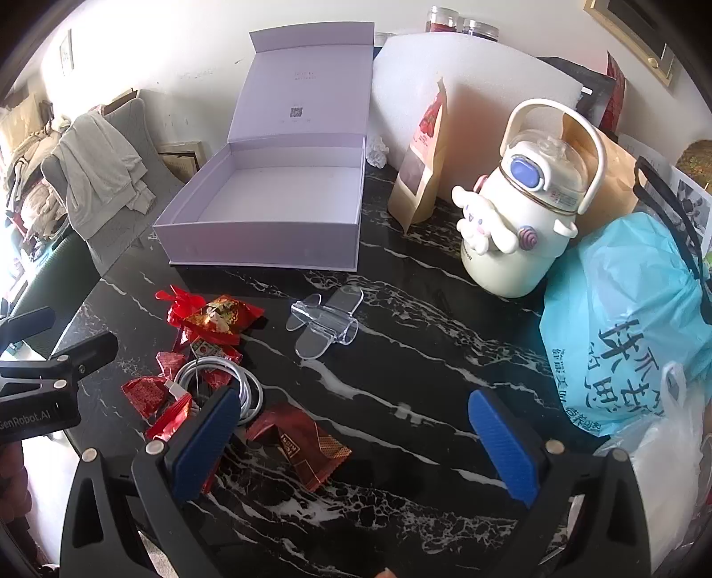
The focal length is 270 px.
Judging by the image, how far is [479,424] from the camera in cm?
9.0

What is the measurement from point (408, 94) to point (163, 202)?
40.5cm

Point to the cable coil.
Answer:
(222, 382)

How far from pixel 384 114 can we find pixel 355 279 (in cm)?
28.3

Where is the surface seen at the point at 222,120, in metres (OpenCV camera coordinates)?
(-0.223, -0.319, 0.346)

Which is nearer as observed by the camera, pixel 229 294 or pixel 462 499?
pixel 462 499

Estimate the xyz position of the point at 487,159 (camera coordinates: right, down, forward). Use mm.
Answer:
(170, -189, 282)

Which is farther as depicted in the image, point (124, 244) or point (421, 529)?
point (124, 244)

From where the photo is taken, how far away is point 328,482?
16.3cm

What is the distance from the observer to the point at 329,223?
23.3 cm

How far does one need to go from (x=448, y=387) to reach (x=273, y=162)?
0.40m

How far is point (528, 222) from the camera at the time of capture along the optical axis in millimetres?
175

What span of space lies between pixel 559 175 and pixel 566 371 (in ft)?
0.55

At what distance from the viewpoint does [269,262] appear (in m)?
0.27

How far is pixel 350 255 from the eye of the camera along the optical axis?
0.26 m

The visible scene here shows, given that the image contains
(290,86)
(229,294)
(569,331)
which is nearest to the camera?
(569,331)

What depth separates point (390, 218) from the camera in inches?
12.63

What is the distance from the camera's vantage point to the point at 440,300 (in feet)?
0.83
